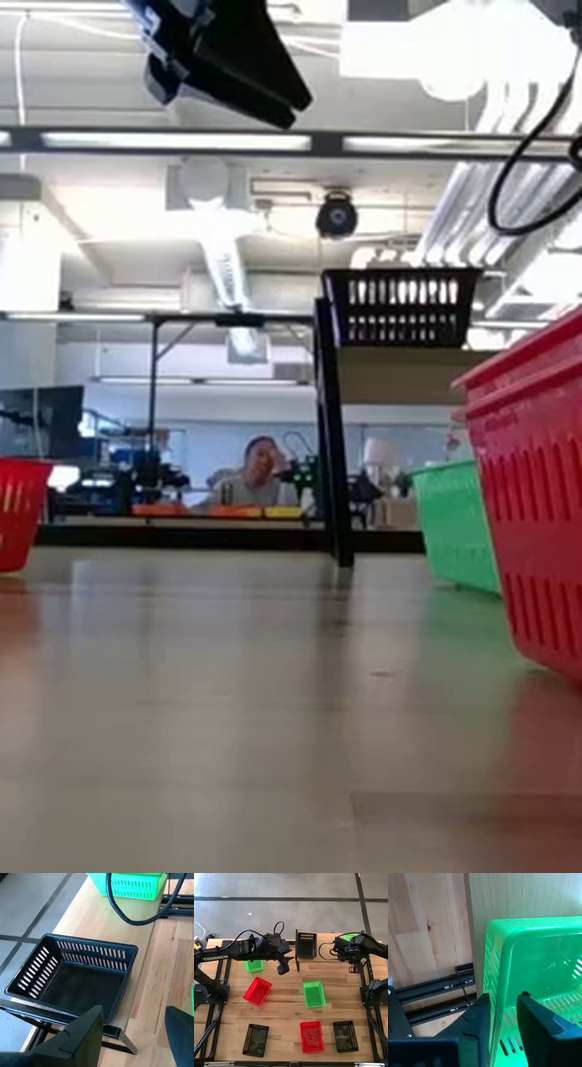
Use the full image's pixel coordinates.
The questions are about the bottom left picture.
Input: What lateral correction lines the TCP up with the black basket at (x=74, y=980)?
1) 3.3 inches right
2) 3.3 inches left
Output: 2
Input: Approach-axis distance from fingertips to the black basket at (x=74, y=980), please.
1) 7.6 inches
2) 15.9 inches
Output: 1
